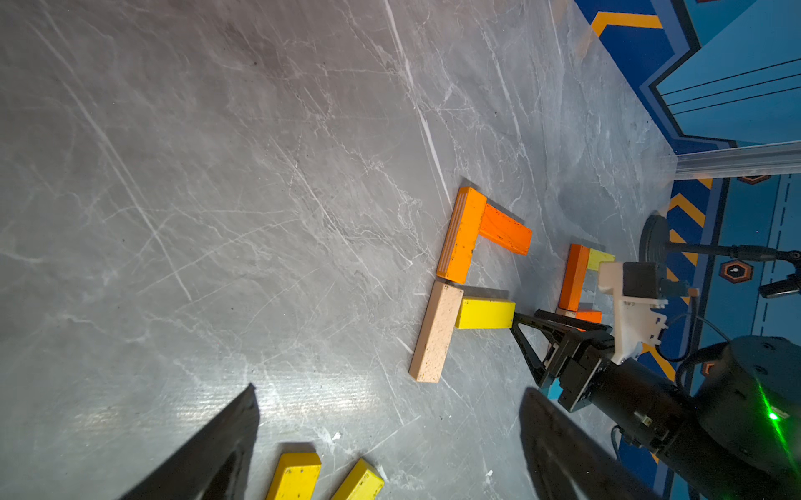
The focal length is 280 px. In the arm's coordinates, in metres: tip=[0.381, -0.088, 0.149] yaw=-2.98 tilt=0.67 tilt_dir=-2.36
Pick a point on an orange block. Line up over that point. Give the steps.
Orange block: at (502, 230)
Spot straight below the gripper: (294, 304)
Offset right in the picture ≈ 0.215 m
Offset up in the picture ≈ 0.046 m
Picture right, in the arm's axes = (cos(yaw), sin(yaw)) = (cos(-2.98), sin(-2.98)) = (-0.987, -0.161)
Picture up, in the arm's axes = (-sin(yaw), cos(yaw)) = (0.161, -0.987)
Move = offset right × picture right + offset up × picture up = 0.215 × (-0.987, -0.161) + 0.046 × (0.161, -0.987) = (-0.205, -0.080) m
New position = tip + move = (0.381, -0.088) + (-0.205, -0.080) = (0.176, -0.168) m
Length of the move = √((-0.205)² + (-0.080)²) = 0.220 m
Already lined up (within 0.02 m)? 0.220 ≥ 0.02, so no
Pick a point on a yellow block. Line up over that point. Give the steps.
Yellow block: at (304, 469)
Spot straight below the gripper: (294, 304)
Offset right in the picture ≈ 0.000 m
Offset up in the picture ≈ -0.117 m
Picture right, in the arm's axes = (cos(yaw), sin(yaw)) = (cos(-2.98), sin(-2.98)) = (-0.987, -0.161)
Picture up, in the arm's axes = (-sin(yaw), cos(yaw)) = (0.161, -0.987)
Move = offset right × picture right + offset up × picture up = 0.000 × (-0.987, -0.161) + (-0.117) × (0.161, -0.987) = (-0.019, 0.115) m
New position = tip + move = (0.381, -0.088) + (-0.019, 0.115) = (0.362, 0.027) m
Length of the move = √((-0.019)² + 0.115²) = 0.117 m
Already lined up (within 0.02 m)? 0.117 ≥ 0.02, so no
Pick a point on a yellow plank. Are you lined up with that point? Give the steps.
Yellow plank: at (482, 313)
Spot straight below the gripper: (294, 304)
Offset right in the picture ≈ 0.190 m
Offset up in the picture ≈ -0.037 m
Picture right, in the arm's axes = (cos(yaw), sin(yaw)) = (cos(-2.98), sin(-2.98)) = (-0.987, -0.161)
Picture up, in the arm's axes = (-sin(yaw), cos(yaw)) = (0.161, -0.987)
Move = offset right × picture right + offset up × picture up = 0.190 × (-0.987, -0.161) + (-0.037) × (0.161, -0.987) = (-0.193, 0.006) m
New position = tip + move = (0.381, -0.088) + (-0.193, 0.006) = (0.188, -0.082) m
Length of the move = √((-0.193)² + 0.006²) = 0.193 m
Lined up (within 0.02 m)? 0.193 ≥ 0.02, so no
